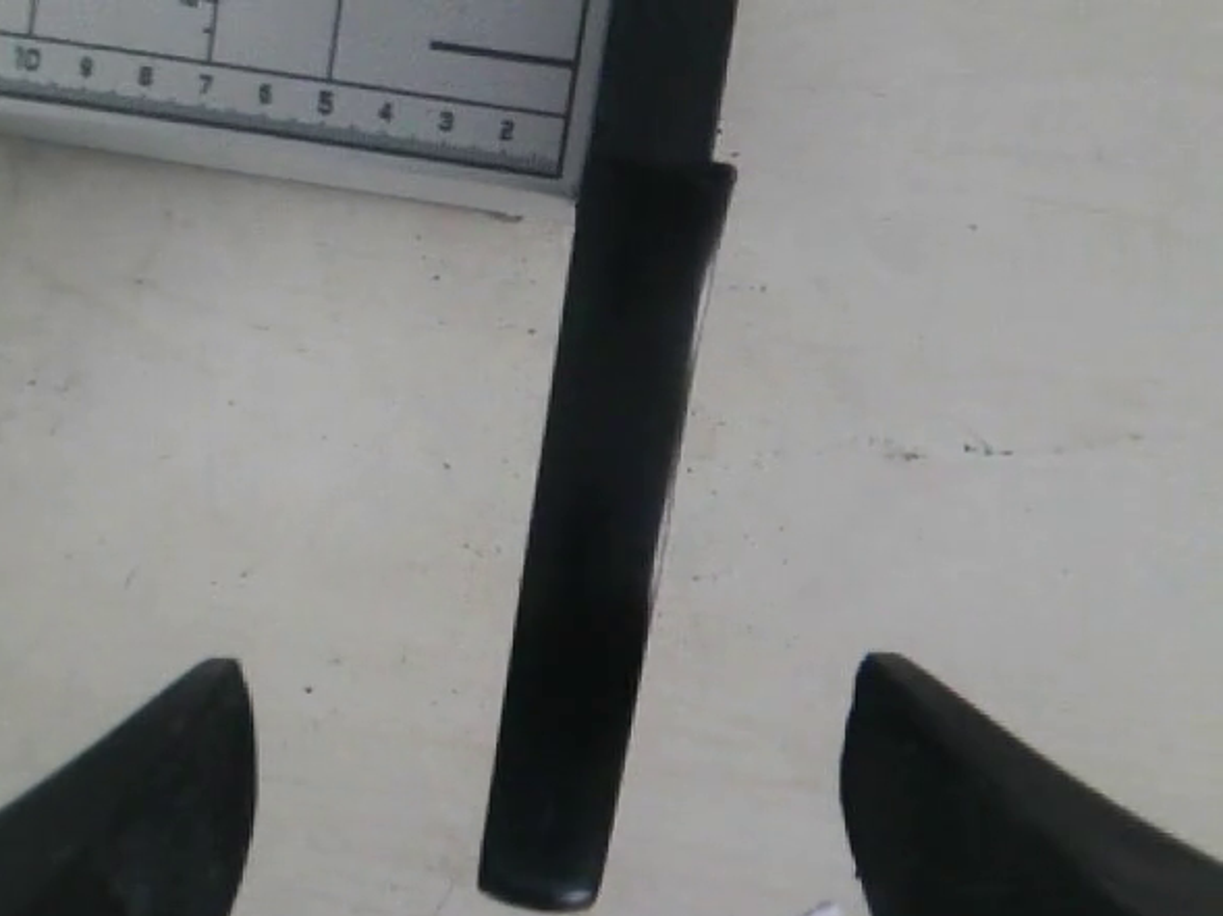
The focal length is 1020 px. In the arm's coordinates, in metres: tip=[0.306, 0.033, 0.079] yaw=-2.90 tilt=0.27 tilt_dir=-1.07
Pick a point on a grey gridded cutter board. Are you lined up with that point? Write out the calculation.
Grey gridded cutter board: at (422, 98)
Spot straight below the gripper: (556, 686)
Gap right in the picture ≈ -0.026 m
Gap up in the picture ≈ 0.085 m
Picture right, in the arm's axes = (cos(yaw), sin(yaw)) = (cos(-2.90), sin(-2.90)) = (-0.971, -0.239)
Picture up, in the arm's axes = (-sin(yaw), cos(yaw)) = (0.239, -0.971)
Move = gap right × picture right + gap up × picture up = -0.026 × (-0.971, -0.239) + 0.085 × (0.239, -0.971) = (0.046, -0.076) m
Goal = tip + move = (0.306, 0.033) + (0.046, -0.076) = (0.352, -0.043) m
Length of the move = √(0.046² + (-0.076)²) = 0.089 m
Lined up (within 0.02 m)? 0.089 ≥ 0.02, so no
